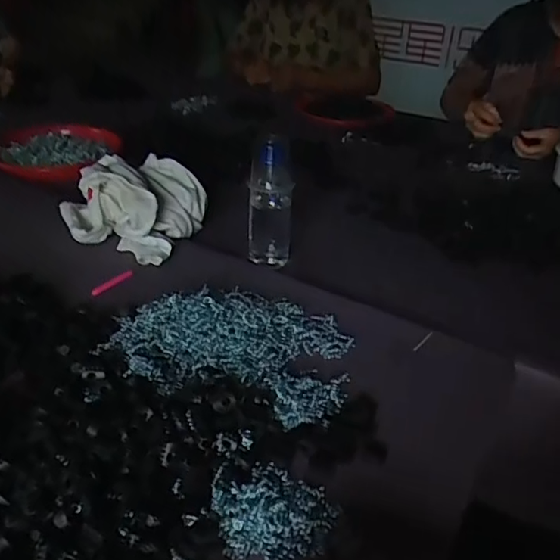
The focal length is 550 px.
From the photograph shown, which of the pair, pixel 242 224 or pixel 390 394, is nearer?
pixel 390 394

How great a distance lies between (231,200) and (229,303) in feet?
0.893

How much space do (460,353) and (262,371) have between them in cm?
24.7

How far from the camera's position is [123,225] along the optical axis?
0.785 metres

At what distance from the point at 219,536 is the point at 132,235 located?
18.78 inches

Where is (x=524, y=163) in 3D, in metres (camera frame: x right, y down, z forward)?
(0.528, -0.253, 1.199)

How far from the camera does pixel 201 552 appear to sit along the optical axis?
0.412 meters

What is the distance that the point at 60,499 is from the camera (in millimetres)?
407

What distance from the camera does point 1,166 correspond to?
3.423ft

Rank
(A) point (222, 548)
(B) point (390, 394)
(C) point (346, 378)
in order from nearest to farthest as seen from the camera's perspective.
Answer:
(A) point (222, 548) < (C) point (346, 378) < (B) point (390, 394)

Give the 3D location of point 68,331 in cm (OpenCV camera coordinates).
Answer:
(-23.4, 5.7, 61.3)

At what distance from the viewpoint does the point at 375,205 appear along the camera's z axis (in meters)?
0.981

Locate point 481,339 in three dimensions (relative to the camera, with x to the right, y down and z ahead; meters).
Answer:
(0.315, 0.093, 0.865)

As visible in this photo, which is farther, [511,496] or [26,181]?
[26,181]

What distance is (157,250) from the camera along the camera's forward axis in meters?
0.771

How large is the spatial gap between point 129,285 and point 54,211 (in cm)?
24.6

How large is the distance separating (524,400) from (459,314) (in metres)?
0.248

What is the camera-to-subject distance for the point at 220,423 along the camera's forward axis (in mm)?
501

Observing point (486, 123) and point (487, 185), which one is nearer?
point (487, 185)

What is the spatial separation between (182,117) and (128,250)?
0.721 m

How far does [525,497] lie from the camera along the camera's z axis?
0.661 m

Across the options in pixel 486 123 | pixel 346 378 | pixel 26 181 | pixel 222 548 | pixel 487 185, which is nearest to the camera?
pixel 222 548

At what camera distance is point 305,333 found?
2.120 ft
